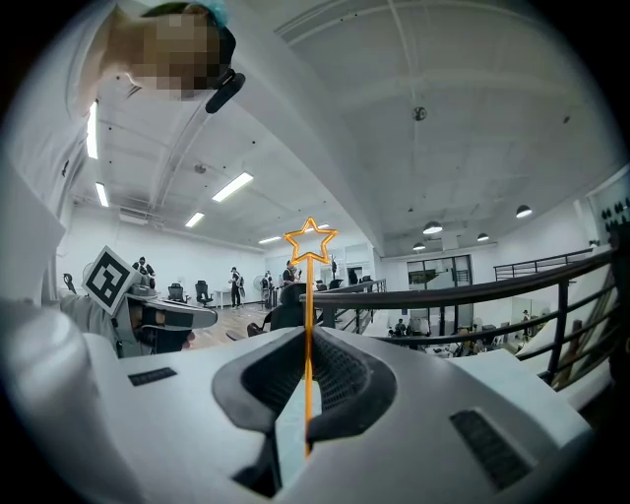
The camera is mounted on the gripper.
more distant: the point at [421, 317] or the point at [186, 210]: the point at [421, 317]
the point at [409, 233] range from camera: 5.67 m
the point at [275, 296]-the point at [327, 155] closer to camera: the point at [327, 155]
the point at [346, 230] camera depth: 5.73 m
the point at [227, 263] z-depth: 5.74 m
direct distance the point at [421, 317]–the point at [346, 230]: 5.78 m
